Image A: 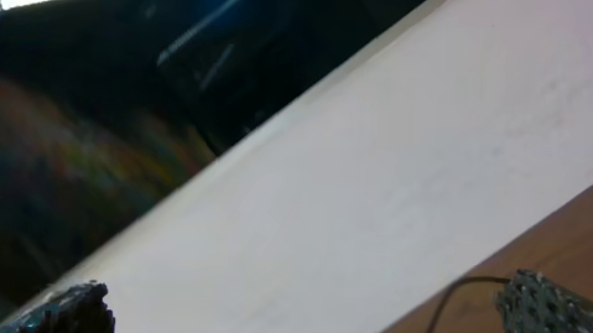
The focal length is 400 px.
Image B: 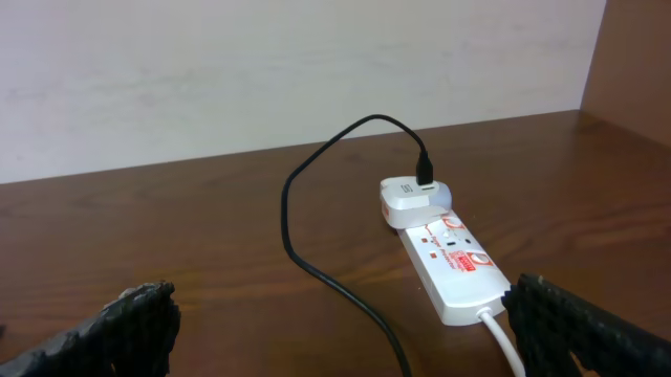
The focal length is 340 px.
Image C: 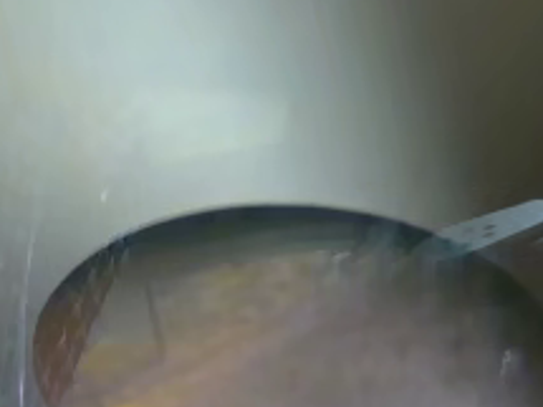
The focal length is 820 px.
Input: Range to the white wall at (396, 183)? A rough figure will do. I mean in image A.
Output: 0.62 m.
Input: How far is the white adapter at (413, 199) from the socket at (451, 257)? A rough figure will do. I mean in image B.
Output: 0.07 m.
